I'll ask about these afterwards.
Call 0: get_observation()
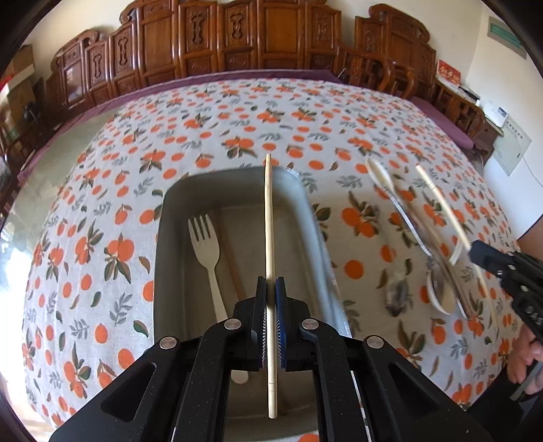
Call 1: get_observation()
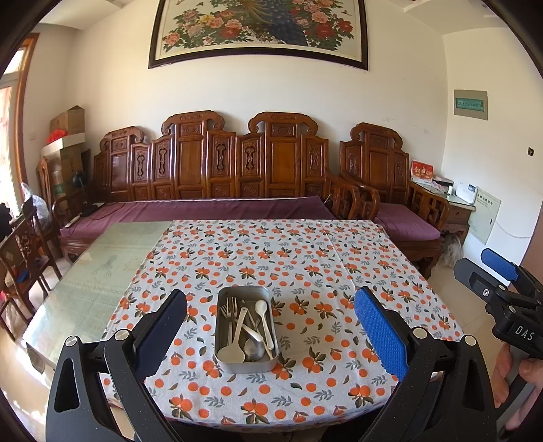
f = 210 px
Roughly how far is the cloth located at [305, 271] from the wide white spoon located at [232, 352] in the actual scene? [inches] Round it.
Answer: 14
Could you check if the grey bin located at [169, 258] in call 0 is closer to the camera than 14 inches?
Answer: Yes
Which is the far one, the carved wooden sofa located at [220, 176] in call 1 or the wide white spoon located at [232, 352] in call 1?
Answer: carved wooden sofa
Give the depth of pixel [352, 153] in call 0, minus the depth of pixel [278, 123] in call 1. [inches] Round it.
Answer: -44
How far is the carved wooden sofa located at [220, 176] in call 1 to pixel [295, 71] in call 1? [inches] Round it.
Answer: 40
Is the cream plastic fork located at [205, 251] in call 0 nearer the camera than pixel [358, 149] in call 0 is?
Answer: Yes
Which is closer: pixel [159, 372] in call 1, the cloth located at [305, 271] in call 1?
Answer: pixel [159, 372] in call 1
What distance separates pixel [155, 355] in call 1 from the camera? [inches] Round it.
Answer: 3
